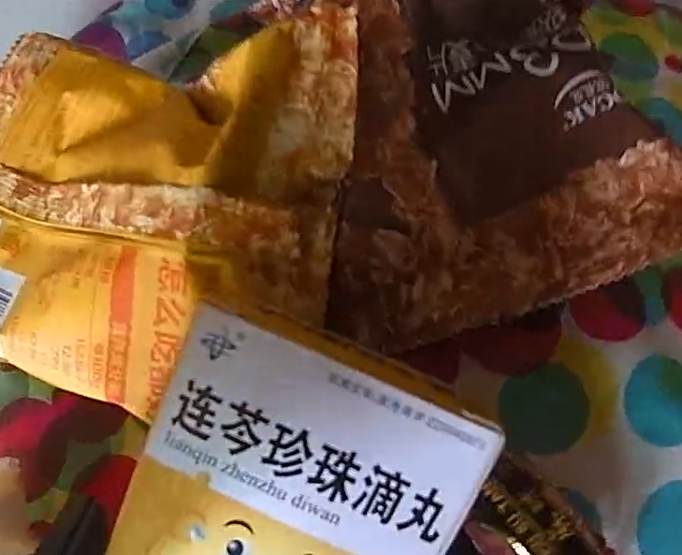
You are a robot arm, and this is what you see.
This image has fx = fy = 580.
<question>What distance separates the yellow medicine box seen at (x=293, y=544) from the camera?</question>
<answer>0.084 m</answer>
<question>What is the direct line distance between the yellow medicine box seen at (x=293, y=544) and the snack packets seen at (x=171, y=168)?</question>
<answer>0.078 m</answer>
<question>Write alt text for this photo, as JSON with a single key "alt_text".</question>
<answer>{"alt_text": "A white and yellow box with Chinese writing lies beside yellow and brown packets on a colourful polka-dot cloth."}</answer>
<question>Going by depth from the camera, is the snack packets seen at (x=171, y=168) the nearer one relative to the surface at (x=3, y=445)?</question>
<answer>yes</answer>
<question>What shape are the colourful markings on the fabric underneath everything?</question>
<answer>They are round dots.</answer>
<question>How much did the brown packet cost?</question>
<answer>Can't tell from the photo.</answer>
